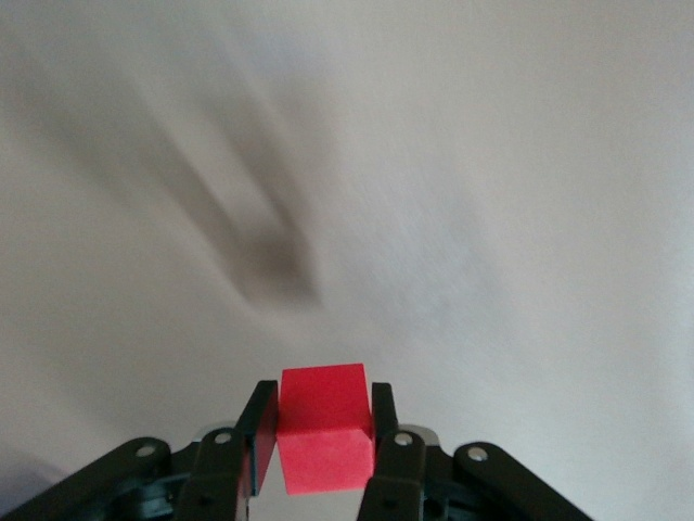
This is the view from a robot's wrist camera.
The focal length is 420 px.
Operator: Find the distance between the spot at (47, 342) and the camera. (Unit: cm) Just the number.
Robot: 22.9
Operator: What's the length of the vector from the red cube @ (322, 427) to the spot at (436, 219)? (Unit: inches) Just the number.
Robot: 4.6
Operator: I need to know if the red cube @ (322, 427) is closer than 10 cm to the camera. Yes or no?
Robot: No.
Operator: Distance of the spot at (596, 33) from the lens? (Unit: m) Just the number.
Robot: 0.180
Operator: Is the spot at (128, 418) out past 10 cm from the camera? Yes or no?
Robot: Yes.
